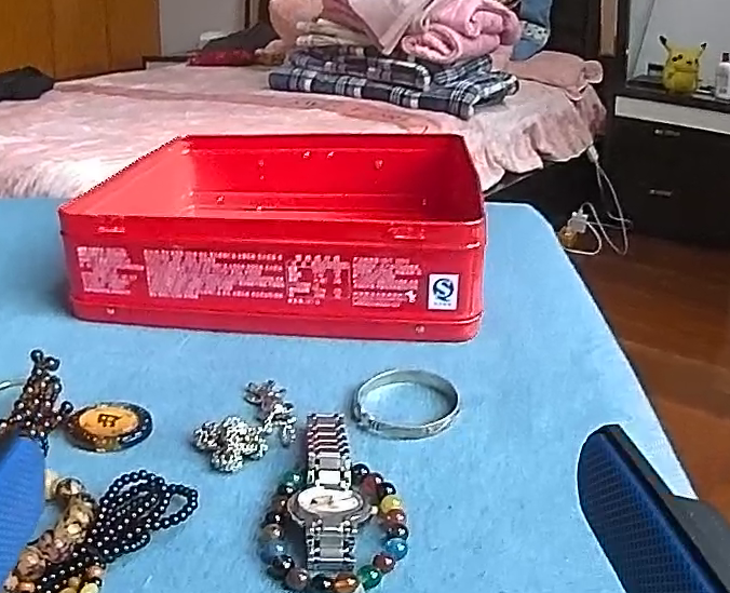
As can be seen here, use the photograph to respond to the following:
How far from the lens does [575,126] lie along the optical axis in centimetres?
196.4

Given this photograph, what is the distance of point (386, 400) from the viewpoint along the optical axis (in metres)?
0.304

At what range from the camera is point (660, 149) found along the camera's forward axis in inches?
74.38

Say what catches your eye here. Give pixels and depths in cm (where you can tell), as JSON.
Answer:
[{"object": "nightstand", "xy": [679, 146], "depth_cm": 184.7}, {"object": "open red tin box", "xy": [274, 254], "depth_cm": 34.1}, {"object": "silver bangle", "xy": [406, 402]}, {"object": "bead bracelet", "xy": [394, 547]}]

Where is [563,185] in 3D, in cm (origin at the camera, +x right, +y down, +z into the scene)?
(60.0, -32.6, 192.0)

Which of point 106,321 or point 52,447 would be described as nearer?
point 52,447

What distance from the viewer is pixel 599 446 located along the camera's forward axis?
0.101 meters

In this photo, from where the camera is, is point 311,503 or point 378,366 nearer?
point 311,503

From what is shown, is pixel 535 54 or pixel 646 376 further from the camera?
pixel 535 54

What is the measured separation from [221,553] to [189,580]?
0.054ft

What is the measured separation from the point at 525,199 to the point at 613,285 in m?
0.334

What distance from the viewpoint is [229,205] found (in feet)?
1.853

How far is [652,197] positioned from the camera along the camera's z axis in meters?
1.950

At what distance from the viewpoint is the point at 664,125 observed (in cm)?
185.6

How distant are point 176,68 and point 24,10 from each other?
1309mm

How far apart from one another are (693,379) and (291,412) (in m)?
1.186

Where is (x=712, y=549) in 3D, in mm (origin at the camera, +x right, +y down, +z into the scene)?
(45, 33, 73)

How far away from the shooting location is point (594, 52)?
2.218 meters
